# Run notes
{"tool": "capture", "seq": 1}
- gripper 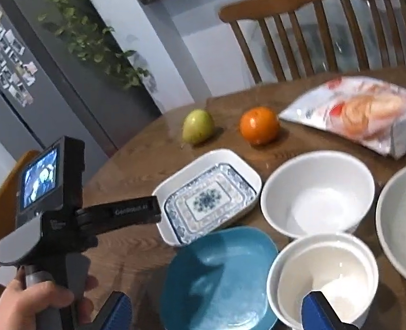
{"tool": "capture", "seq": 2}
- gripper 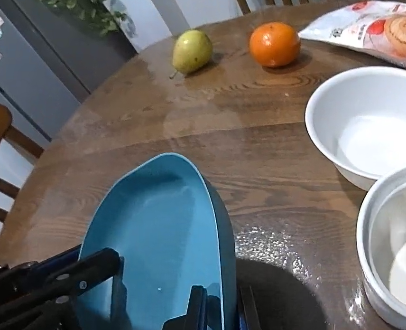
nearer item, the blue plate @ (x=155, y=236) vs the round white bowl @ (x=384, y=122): The blue plate
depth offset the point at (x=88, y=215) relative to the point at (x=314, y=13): -9.3 centimeters
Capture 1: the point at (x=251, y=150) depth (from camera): 45.4 centimeters
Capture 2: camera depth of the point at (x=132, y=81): 50.5 centimeters
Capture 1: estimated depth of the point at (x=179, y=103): 155.6 centimeters
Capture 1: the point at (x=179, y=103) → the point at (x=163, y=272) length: 130.3 centimeters
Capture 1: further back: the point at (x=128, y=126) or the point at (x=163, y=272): The point at (x=128, y=126)
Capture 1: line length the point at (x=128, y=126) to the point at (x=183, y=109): 81.5 centimeters
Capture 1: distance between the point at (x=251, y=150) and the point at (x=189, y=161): 11.5 centimeters
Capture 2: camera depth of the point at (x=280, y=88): 30.9 centimeters
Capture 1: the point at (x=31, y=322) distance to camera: 17.9 centimeters
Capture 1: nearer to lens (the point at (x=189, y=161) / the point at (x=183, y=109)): The point at (x=189, y=161)
